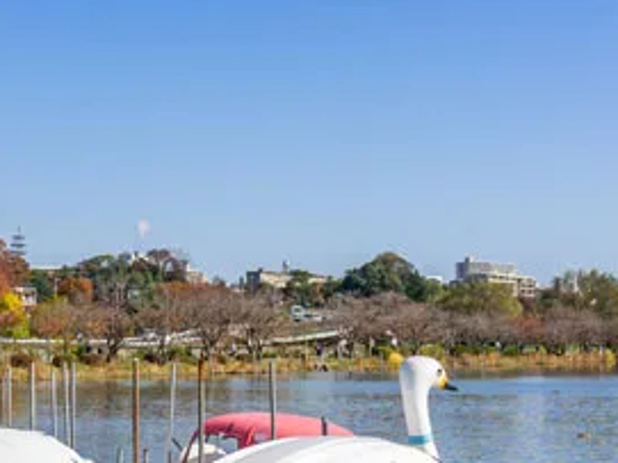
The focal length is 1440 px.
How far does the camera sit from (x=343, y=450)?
1932 cm

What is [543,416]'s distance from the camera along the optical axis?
5827cm

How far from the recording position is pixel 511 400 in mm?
69251

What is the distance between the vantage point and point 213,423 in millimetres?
30375

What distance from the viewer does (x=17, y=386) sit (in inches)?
2895

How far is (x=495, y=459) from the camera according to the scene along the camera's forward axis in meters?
40.2

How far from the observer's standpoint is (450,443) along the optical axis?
1759 inches

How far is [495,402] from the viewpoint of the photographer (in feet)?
221

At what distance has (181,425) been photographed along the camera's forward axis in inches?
1888
